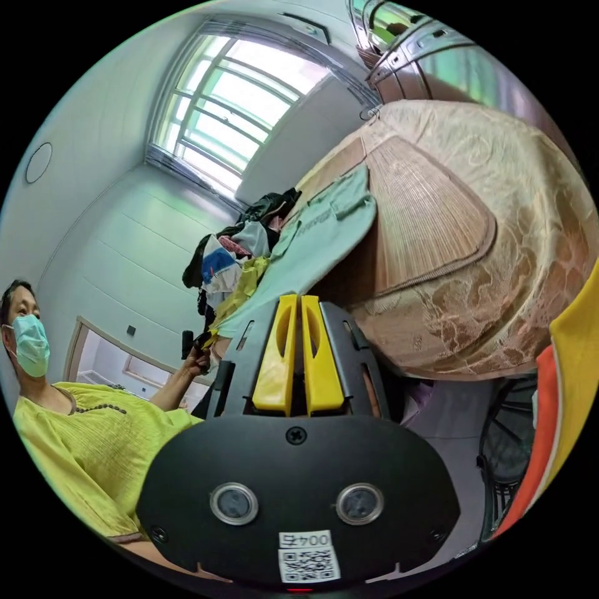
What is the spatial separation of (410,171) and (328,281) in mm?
400

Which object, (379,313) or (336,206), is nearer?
(379,313)

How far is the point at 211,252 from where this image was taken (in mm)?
1017

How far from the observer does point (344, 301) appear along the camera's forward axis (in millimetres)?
333

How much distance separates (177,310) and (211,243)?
1.525 meters

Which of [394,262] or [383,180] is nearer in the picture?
[394,262]

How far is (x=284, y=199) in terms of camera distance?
1.207 m

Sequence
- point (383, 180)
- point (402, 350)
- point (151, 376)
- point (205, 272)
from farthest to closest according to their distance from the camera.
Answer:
point (151, 376) → point (205, 272) → point (383, 180) → point (402, 350)

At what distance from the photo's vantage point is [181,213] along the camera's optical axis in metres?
2.228

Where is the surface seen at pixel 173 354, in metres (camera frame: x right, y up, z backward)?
(-1.645, -0.653, -1.876)

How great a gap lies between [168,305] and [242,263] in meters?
1.725

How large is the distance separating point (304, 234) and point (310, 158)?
6.714ft

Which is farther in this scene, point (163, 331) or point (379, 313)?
point (163, 331)

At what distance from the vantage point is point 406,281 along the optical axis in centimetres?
23.3

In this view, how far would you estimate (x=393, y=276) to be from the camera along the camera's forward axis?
10.27 inches

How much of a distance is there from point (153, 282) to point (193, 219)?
3.983 ft

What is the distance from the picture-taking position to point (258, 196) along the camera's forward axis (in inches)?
99.04

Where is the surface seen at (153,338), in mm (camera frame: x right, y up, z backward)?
(-1877, -436, -1765)

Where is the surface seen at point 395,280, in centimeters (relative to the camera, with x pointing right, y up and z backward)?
(15.6, 3.9, -25.3)

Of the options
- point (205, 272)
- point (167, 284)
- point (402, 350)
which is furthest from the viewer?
point (167, 284)

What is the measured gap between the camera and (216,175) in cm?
235.0

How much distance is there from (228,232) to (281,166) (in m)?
1.736

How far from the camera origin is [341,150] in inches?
41.10
